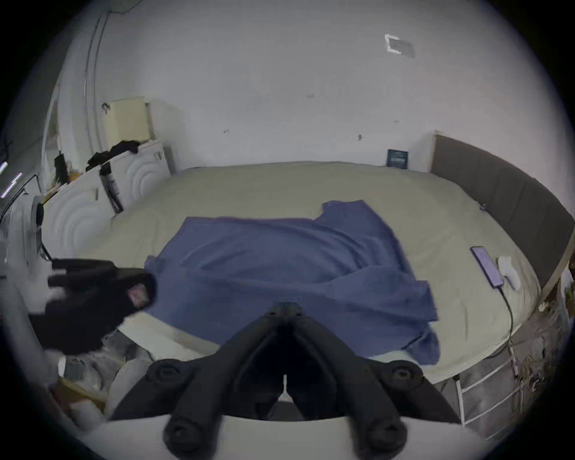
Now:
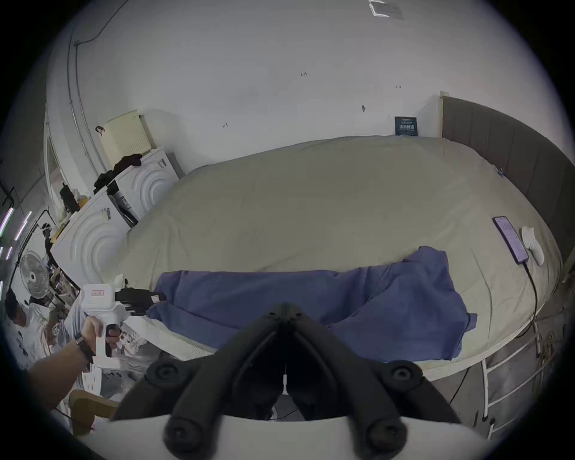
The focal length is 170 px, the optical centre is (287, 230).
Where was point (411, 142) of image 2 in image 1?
[400, 174]
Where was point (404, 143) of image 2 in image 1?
[394, 175]
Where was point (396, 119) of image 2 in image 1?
[389, 151]
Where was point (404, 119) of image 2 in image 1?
[396, 152]
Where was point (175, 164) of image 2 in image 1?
[169, 160]
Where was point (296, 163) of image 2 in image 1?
[290, 179]
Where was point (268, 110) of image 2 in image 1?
[270, 124]
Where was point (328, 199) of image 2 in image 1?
[317, 216]
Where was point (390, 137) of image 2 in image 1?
[380, 167]
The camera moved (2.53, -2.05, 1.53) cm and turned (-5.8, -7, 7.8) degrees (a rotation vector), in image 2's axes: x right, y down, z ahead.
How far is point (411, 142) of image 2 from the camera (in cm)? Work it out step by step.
Match in image 1: (400, 174)
Lens distortion: too large to triangulate
Depth by eye ≈ 68.7 cm
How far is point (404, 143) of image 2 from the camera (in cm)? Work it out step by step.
Match in image 1: (394, 175)
Lens distortion: too large to triangulate
Depth by eye ≈ 67.8 cm
